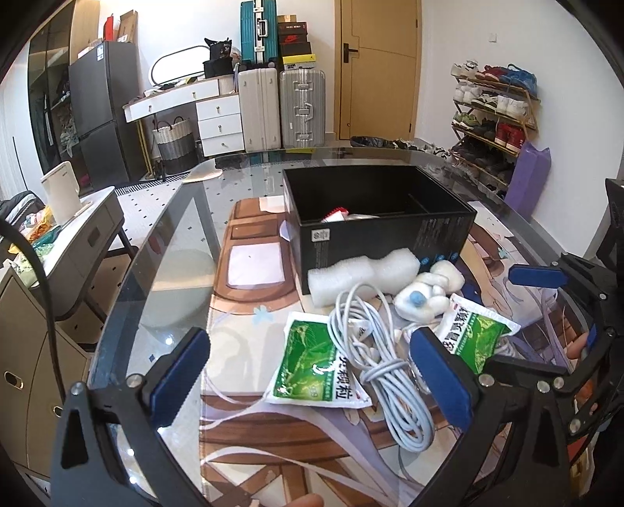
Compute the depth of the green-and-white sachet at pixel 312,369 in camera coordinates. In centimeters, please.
~14.8 centimeters

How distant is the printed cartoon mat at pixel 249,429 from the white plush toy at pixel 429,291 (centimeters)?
~17.0 centimeters

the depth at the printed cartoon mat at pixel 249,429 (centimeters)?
~12.4 centimeters

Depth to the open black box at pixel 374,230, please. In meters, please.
~0.177 meters

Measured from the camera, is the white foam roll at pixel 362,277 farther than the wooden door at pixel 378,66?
No

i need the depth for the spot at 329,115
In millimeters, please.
~2053 millimeters

